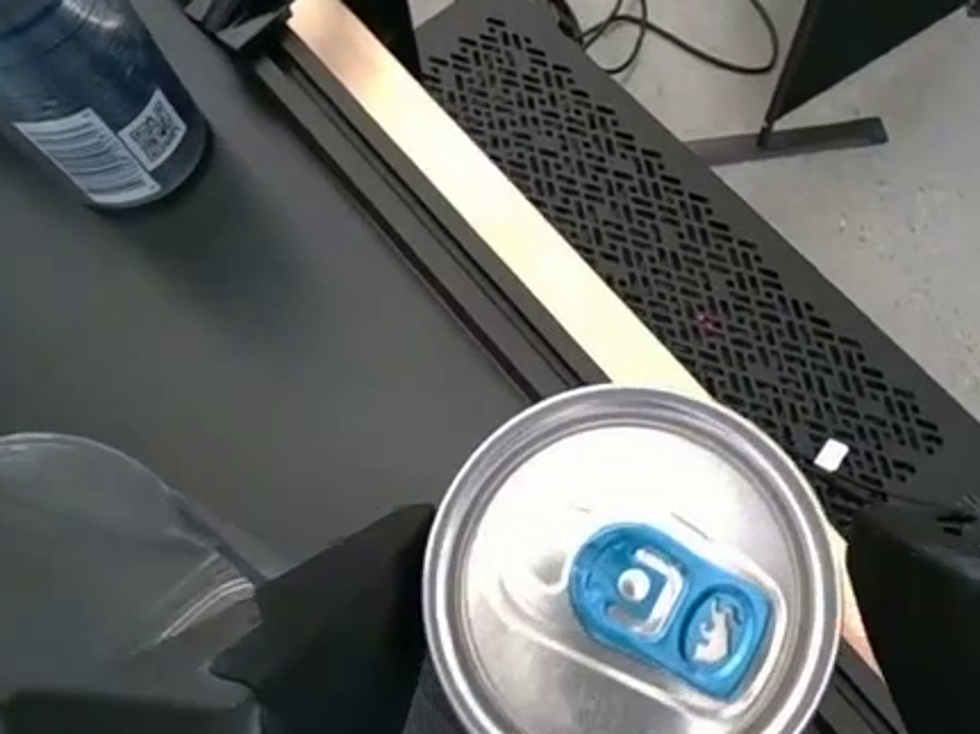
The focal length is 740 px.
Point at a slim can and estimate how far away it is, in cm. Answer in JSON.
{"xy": [635, 576], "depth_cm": 9.0}
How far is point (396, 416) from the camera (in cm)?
22.9
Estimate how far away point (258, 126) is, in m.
0.259
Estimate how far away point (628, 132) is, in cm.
58.8
